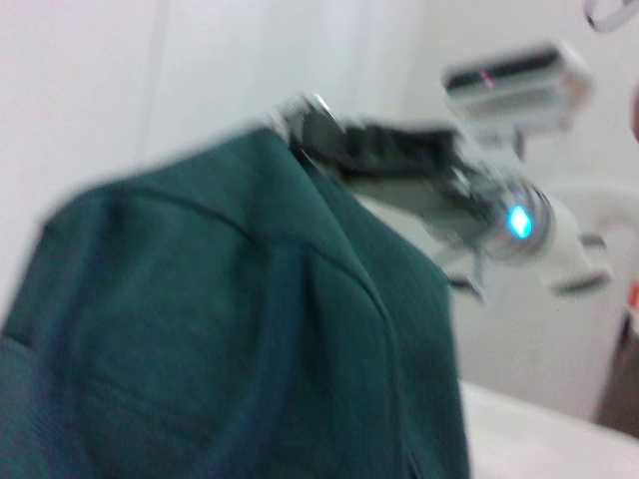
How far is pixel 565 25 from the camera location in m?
1.64

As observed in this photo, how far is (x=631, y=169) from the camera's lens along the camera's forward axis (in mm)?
1617

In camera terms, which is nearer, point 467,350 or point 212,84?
point 212,84

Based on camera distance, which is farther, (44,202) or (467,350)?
(467,350)

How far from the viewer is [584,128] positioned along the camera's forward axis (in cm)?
164.2

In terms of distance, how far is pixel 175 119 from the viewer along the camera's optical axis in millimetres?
675

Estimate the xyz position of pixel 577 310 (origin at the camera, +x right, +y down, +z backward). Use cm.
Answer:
(71.2, 18.4, -165.5)

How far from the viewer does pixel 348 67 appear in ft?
3.92

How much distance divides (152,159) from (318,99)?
0.49 metres

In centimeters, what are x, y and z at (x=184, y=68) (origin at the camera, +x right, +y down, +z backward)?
(-14.1, -19.1, -66.8)

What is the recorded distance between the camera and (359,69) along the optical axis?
1269mm

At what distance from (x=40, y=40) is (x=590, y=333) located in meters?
1.56

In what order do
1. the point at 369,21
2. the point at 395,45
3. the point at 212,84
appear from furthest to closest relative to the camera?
the point at 395,45, the point at 369,21, the point at 212,84

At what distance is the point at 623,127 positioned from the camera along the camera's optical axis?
1619mm

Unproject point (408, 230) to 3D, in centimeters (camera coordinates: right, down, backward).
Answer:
(27.6, -3.7, -175.8)

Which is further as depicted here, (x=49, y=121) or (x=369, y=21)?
(x=369, y=21)

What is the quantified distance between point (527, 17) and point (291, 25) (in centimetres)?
102.6

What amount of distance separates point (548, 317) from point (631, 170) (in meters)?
0.45

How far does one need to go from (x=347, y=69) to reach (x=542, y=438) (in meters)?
0.78

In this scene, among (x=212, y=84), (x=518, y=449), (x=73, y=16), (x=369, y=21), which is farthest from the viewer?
(x=369, y=21)

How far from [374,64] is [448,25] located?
1.552 ft

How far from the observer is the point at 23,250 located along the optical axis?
1.690ft

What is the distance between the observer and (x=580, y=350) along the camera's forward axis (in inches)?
65.14
